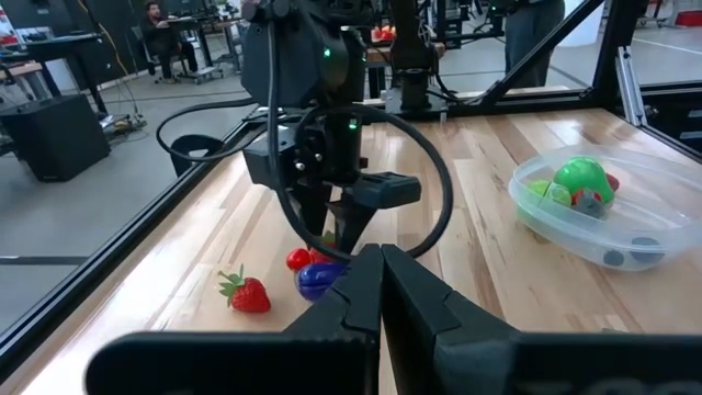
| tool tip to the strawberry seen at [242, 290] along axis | 17.7 cm. |
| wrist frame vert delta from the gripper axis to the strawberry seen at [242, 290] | Down by 12.9 cm. |
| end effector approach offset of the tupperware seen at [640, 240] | 17.7 cm. |
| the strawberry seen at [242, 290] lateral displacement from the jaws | Left by 11.1 cm. |
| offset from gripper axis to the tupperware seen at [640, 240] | Right by 23.5 cm; down by 8.0 cm. |
